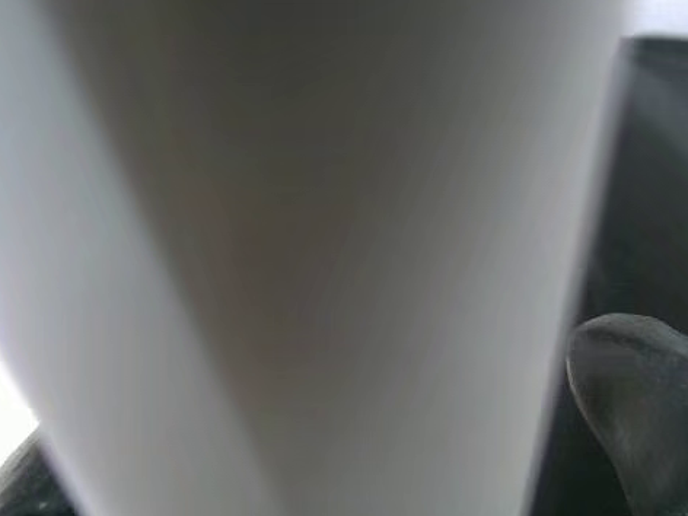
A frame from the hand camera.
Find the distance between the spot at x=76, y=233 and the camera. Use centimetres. Estimated at 8.7 centimetres.
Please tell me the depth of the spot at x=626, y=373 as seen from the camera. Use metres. 0.076 metres from the camera.
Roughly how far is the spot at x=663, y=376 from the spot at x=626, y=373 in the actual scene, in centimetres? That's roughly 0.7 centimetres.
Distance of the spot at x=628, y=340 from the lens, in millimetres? Maybe 78 millimetres.
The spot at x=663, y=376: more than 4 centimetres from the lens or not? yes
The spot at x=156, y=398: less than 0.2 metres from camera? yes
